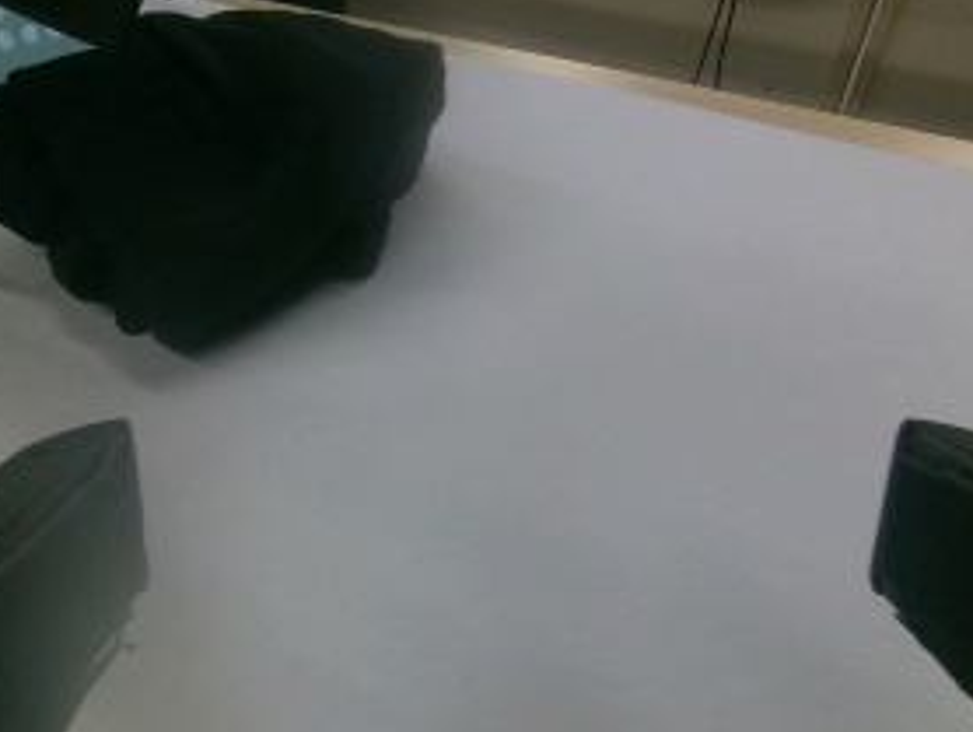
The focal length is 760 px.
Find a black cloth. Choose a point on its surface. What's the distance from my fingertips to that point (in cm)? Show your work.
Where the fingertips would meet: pixel (496, 439), depth ≈ 11.2 cm
Black cloth: pixel (204, 155), depth ≈ 23.5 cm
Ahead = object depth − fingertip depth = 23.5 − 11.2 = 12.3 cm
Right of the fingertips ≈ -8.0 cm
Down from the fingertips ≈ -8.0 cm
Distance = √(ahead² + right² + down²) = √(12.3² + (-8.0)² + (-8.0)²) = 16.7 cm
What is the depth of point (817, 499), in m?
0.191
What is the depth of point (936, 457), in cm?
8.2
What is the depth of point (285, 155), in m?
0.234
